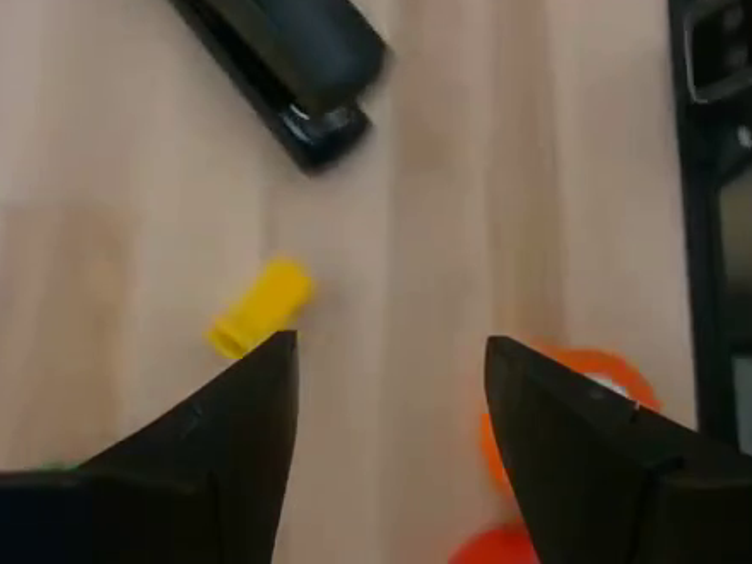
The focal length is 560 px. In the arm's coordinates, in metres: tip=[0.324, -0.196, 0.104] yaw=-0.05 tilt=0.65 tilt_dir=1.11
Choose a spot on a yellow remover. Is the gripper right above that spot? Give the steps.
Yellow remover: pixel (257, 306)
Going straight down, the gripper lands at: (300, 375)
Offset right in the picture ~ -0.018 m
Offset up in the picture ~ 0.020 m
Picture right, in the arm's axes = (cos(yaw), sin(yaw)) = (cos(-0.05), sin(-0.05)) = (0.999, -0.050)
Picture up, in the arm's axes = (-sin(yaw), cos(yaw)) = (0.050, 0.999)
Move = offset right * picture right + offset up * picture up = -0.018 * (0.999, -0.050) + 0.020 * (0.050, 0.999) = (-0.017, 0.021) m
New position = tip + move = (0.324, -0.196) + (-0.017, 0.021) = (0.307, -0.175) m
Distance to move = sqrt((-0.017)**2 + 0.021**2) = 0.027 m
Lined up (within 0.02 m)? 0.027 >= 0.02, so no
